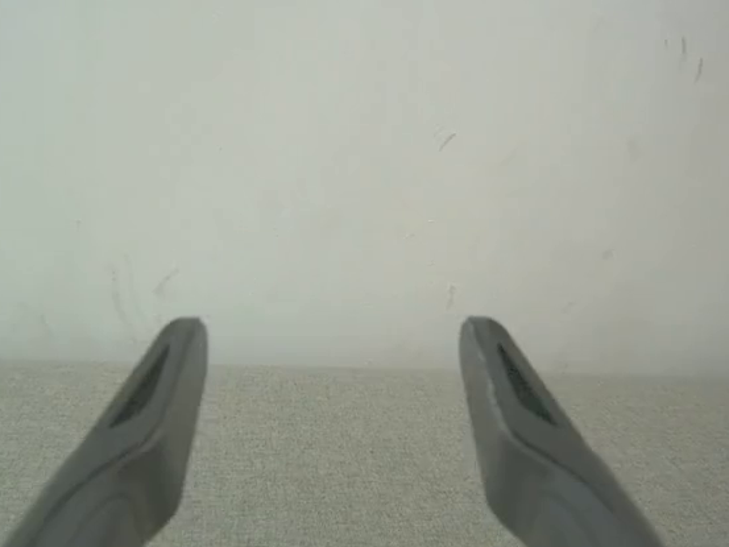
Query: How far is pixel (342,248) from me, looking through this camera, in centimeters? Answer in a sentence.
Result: The range from the camera to pixel (342,248) is 51 cm.
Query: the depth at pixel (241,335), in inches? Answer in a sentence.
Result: Relative to the camera, pixel (241,335) sits at a depth of 21 in.
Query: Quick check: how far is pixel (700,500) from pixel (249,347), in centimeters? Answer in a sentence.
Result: Measured point to point, pixel (700,500) and pixel (249,347) are 34 cm apart.
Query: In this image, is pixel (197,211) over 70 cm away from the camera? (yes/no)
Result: no
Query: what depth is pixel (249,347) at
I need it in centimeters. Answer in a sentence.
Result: From the lens, pixel (249,347) is about 54 cm away.
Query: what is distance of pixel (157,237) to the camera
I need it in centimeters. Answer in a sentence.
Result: Pixel (157,237) lies at roughly 49 cm from the camera.
